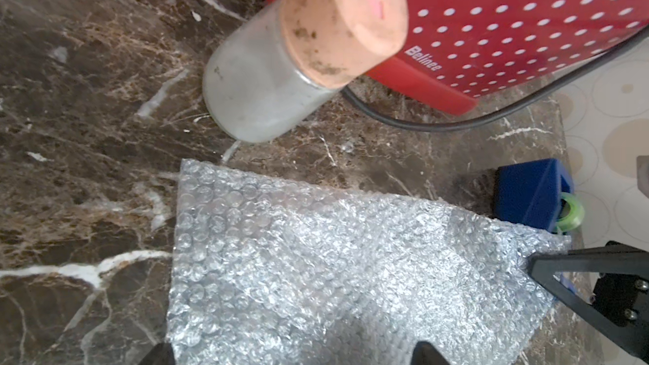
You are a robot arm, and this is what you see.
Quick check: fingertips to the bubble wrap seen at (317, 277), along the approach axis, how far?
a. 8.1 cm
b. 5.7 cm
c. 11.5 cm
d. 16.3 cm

c

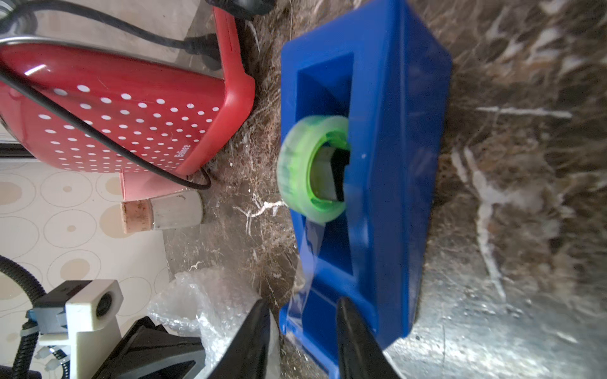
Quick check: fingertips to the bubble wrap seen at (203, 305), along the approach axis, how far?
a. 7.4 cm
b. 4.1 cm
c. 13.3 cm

a

